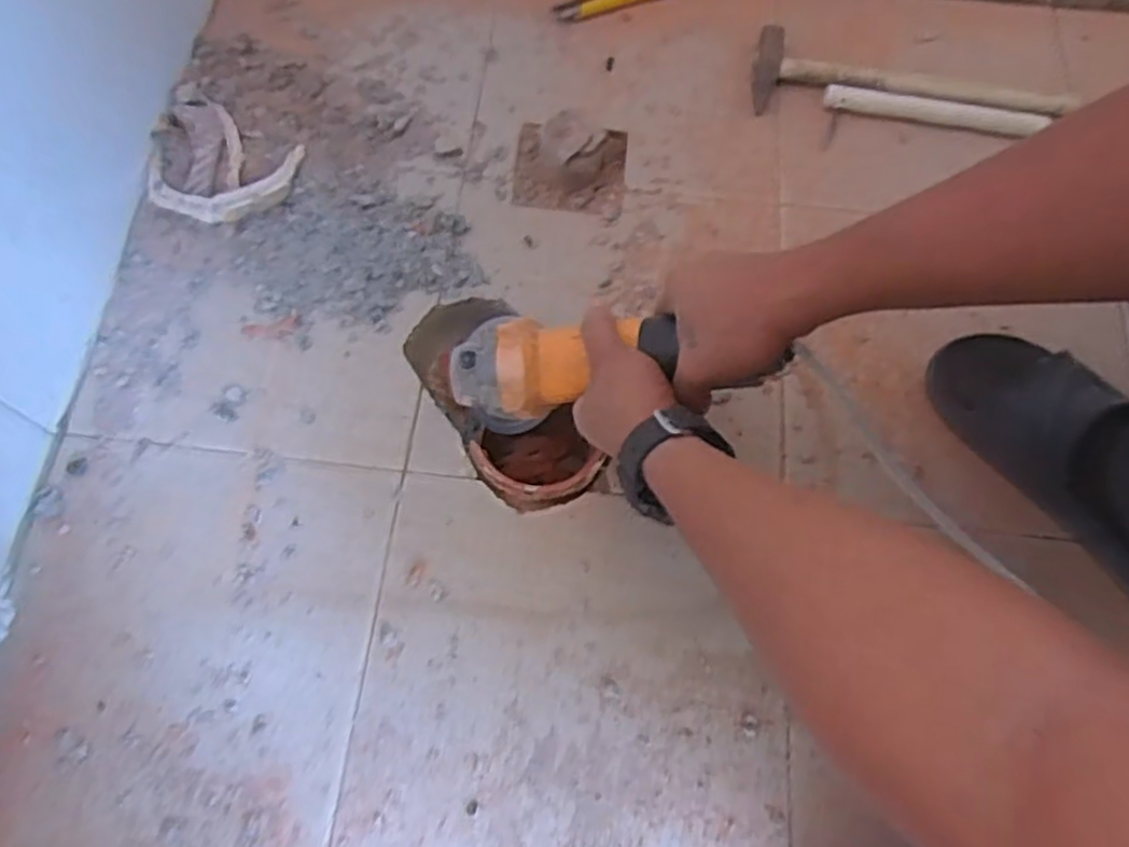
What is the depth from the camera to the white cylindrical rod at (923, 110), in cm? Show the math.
Edge pixels: (823, 95), (1044, 127)
Actual span across the line of sight ≈ 21.4 cm
Apparent span = √((1044 - 823)² + (127 - 95)²) = 223 px
Focal length ≈ 750 px
Distance from the camera = focal length · actual span / apparent span = 750 · 21.4 / 223 = 72.0 cm
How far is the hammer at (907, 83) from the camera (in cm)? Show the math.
Edge pixels: (751, 96), (1079, 102)
Actual span across the line of sight ≈ 32.1 cm
Apparent span = √((1079 - 751)² + (102 - 96)²) = 328 px
Distance from the camera = focal length · actual span / apparent span = 750 · 32.1 / 328 = 73.4 cm
